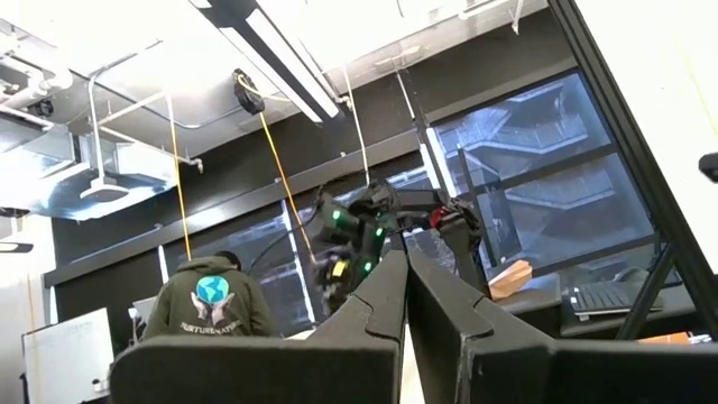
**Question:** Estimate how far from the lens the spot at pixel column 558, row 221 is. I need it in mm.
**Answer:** 3211mm

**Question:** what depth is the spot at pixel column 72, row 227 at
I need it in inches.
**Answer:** 156.1in

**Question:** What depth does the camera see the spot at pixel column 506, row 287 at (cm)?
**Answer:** 128.1cm

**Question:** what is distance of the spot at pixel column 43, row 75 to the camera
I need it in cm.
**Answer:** 242.1cm

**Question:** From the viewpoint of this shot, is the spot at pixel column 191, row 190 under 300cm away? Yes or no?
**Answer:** No

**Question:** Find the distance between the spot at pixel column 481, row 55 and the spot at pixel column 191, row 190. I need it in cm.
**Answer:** 320.7cm

